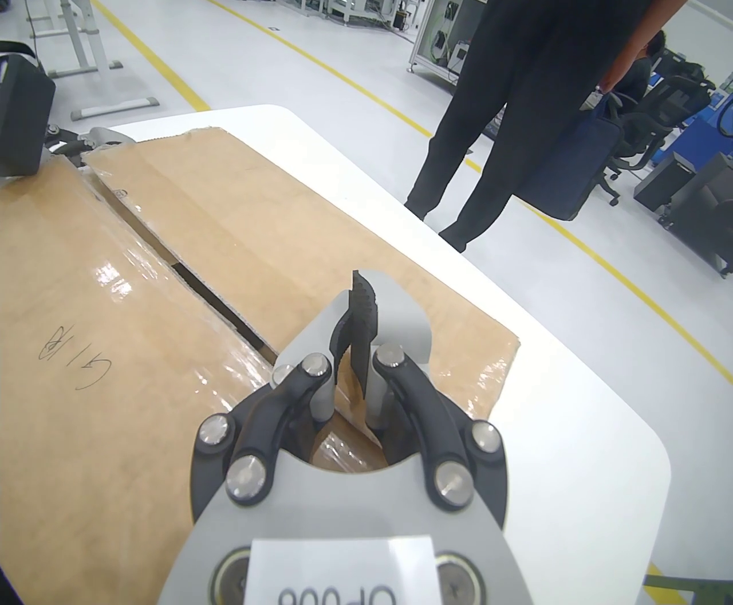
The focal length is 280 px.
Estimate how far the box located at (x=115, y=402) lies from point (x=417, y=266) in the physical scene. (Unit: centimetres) 18
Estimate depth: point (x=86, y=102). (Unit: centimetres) 147
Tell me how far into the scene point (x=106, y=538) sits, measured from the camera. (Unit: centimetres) 8
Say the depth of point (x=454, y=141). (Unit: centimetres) 100
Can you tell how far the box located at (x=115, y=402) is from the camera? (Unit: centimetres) 11
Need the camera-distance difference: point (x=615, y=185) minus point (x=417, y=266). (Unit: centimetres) 227
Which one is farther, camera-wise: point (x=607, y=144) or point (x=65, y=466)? point (x=607, y=144)
